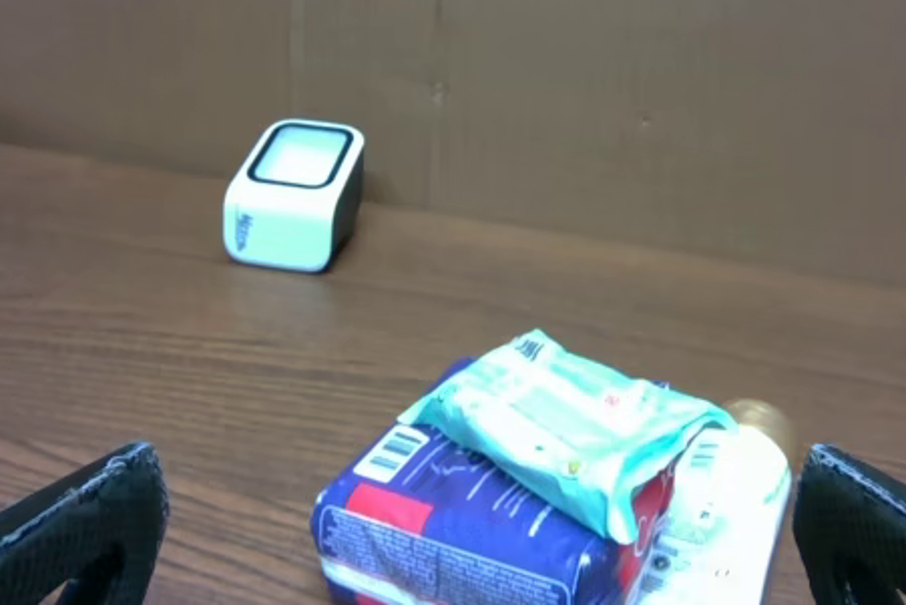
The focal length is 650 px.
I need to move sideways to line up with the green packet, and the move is 0.04 m right.
